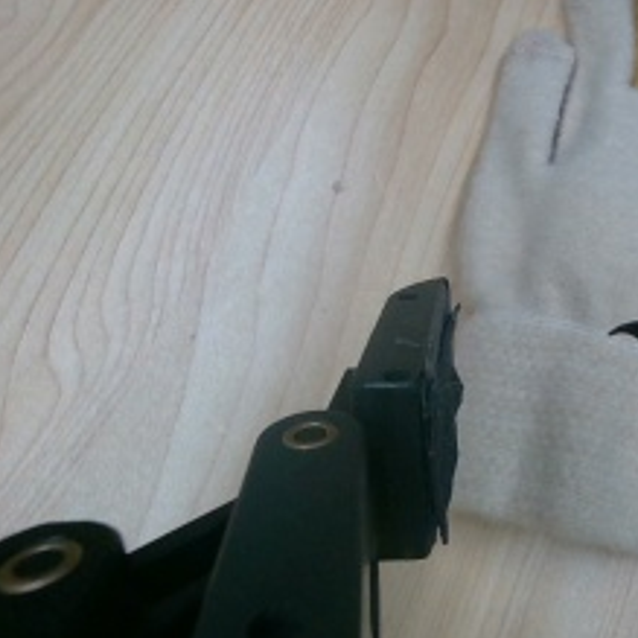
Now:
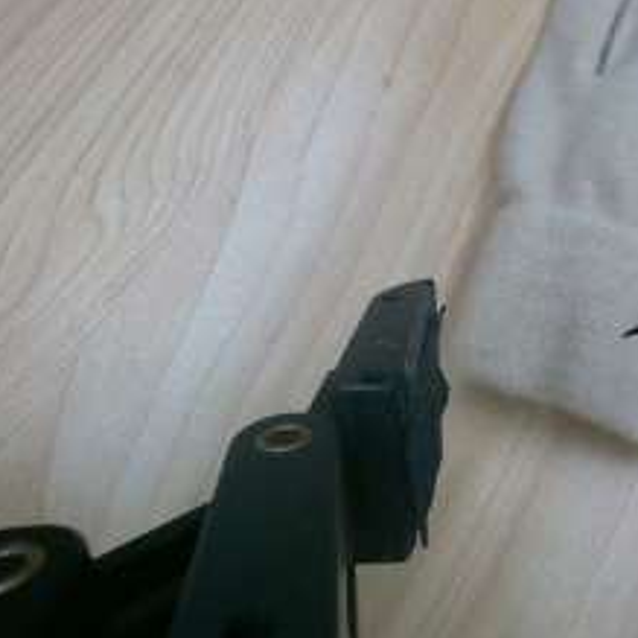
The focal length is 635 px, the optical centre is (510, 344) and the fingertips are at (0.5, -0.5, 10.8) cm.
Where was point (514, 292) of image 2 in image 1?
[488, 413]
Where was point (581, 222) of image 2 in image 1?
[549, 330]
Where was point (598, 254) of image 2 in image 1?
[570, 364]
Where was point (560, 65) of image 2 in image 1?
[512, 156]
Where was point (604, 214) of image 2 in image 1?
[571, 318]
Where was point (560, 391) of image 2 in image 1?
[545, 517]
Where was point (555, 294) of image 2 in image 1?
[530, 412]
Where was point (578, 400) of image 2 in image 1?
[564, 526]
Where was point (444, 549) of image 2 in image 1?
out of view
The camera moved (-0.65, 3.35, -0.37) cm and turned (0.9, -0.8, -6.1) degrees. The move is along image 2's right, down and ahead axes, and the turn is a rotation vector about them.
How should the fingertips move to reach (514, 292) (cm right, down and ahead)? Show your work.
Same point in image 1: (488, 413)
Lens distortion: small
Without the rotation = (488, 413) rotated by (-0.9, 0.8, 6.1) degrees = (489, 421)
Disparity in y = 421 - 292 = 129 px
Pixels from centre = 421 - 344 = 77 px
Depth = (focal length * move down - pixels from centre * move ahead) / disparity = (635 * 3.35 - 77 * (-0.37)) / 129 = (2127.25 - (-28.49)) / 129 = 2155.74 / 129 = 16.7 cm
Right of the camera = (x - centre x) * depth / focal length = (514 - 510) * 16.7 / 635 = 0.1 cm
Down from the camera = (y - centre y) * depth / focal length = (292 - 344) * 16.7 / 635 = -1.4 cm
From the fingertips = (right, down, depth) - fingertips = (0.1, -1.4, 16.7) - (0.5, -0.5, 10.8) = (-0.4, -0.9, 5.9) cm
Is that point where the fingertips would close? no
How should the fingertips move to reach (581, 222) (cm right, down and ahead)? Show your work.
Same point in image 1: (549, 330)
Lens distortion: small
Without the rotation = (549, 330) rotated by (-0.9, 0.8, 6.1) degrees = (559, 345)
Disparity in y = 345 - 222 = 123 px
Pixels from centre = 345 - 344 = 1 px
Depth = (focal length * move down - pixels from centre * move ahead) / disparity = (635 * 3.35 - 1 * (-0.37)) / 123 = (2127.25 - (-0.37)) / 123 = 2127.62 / 123 = 17.3 cm
Right of the camera = (x - centre x) * depth / focal length = (581 - 510) * 17.3 / 635 = 1.9 cm
Down from the camera = (y - centre y) * depth / focal length = (222 - 344) * 17.3 / 635 = -3.3 cm
From the fingertips = (right, down, depth) - fingertips = (1.9, -3.3, 17.3) - (0.5, -0.5, 10.8) = (1.4, -2.8, 6.5) cm
Is that point where the fingertips would close? no
